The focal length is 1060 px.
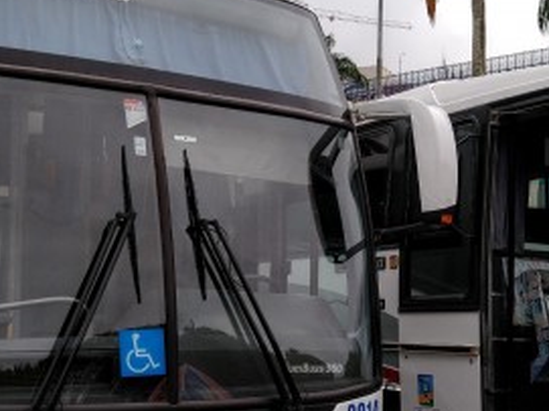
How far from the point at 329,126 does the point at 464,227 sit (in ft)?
5.30

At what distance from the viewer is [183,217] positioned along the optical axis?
15.1ft

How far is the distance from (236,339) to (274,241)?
1.81 ft

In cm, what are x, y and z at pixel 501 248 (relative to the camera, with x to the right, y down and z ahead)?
(138, 26, 644)

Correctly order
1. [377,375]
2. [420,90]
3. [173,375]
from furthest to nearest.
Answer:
[420,90], [377,375], [173,375]

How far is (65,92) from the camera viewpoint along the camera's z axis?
4596 mm

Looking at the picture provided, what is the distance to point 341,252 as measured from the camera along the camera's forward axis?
16.9 ft

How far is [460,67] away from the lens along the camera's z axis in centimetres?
4548

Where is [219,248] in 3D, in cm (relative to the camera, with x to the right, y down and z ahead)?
(-24, 19, 464)

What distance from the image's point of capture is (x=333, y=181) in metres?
5.22

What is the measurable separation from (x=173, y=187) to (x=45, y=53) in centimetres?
79

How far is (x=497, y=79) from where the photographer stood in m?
6.69

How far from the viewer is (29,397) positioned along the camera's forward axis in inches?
161

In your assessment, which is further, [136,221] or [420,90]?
[420,90]

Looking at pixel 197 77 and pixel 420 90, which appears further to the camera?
pixel 420 90

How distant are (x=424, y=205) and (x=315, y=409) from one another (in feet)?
4.18

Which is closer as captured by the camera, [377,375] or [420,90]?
[377,375]

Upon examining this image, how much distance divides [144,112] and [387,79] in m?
46.5

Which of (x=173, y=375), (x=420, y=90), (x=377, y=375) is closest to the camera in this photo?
(x=173, y=375)

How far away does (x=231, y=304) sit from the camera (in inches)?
180

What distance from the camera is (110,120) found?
182 inches

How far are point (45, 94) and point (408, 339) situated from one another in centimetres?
327

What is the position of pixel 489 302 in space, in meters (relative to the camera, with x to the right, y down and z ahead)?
(1.28, 0.58, 6.31)
